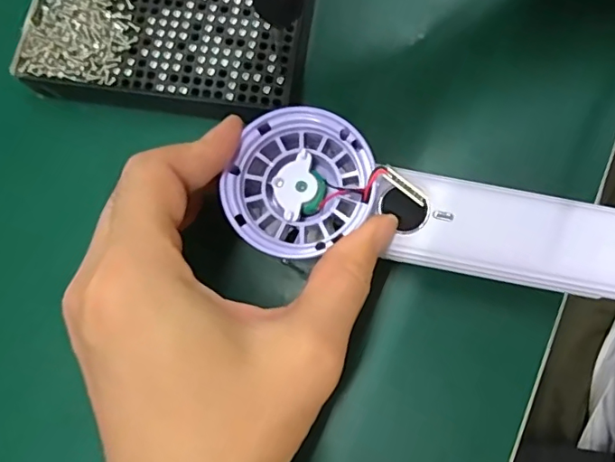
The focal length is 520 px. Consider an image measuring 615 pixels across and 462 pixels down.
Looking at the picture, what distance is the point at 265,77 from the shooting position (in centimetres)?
26.9

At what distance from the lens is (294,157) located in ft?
0.738

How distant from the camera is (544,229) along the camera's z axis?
215 mm

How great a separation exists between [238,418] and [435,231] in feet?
0.349

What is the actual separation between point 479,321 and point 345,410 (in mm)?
79

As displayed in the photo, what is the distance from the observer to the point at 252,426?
169 millimetres

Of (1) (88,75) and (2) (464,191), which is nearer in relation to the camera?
(2) (464,191)

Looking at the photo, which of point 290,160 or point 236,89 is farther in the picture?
point 236,89

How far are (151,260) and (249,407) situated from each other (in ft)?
0.179

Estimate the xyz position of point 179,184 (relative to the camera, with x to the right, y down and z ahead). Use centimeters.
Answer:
(-4.5, -1.7, 19.1)

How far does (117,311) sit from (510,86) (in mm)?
271

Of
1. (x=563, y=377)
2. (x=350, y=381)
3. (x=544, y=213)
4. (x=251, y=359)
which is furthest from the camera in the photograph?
(x=563, y=377)

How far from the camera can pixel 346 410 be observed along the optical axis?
0.252 m

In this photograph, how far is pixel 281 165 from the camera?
0.739 ft

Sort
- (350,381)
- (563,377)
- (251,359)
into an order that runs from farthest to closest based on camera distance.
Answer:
(563,377)
(350,381)
(251,359)

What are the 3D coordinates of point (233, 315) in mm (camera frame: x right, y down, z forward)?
(-24, 27, 179)

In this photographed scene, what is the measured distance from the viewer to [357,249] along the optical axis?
0.652 ft

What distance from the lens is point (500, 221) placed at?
21.7cm

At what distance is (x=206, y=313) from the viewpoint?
0.563 ft

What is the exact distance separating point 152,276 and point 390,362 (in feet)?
0.448

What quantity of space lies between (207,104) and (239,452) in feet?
0.560

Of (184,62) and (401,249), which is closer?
(401,249)

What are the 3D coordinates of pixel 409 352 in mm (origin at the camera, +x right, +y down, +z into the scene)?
(51, 60, 259)
